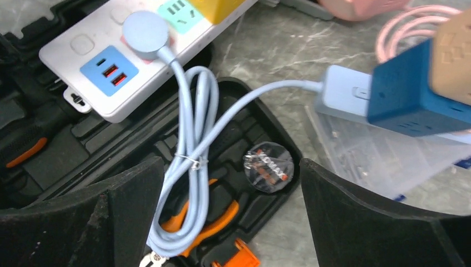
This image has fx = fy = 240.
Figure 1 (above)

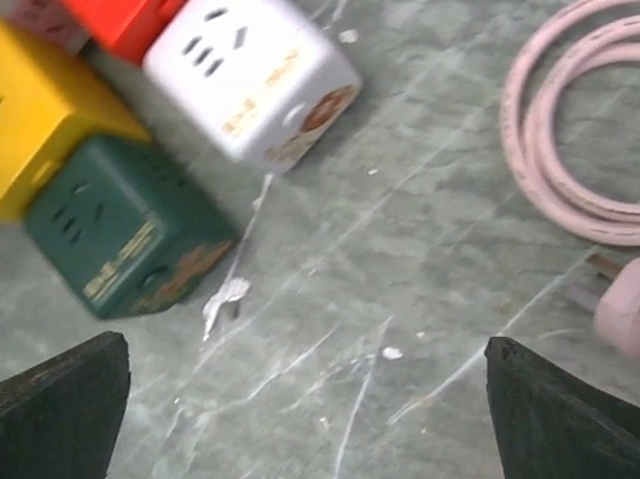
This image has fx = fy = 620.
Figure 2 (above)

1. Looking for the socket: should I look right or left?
left
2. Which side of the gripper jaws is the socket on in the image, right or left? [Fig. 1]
left
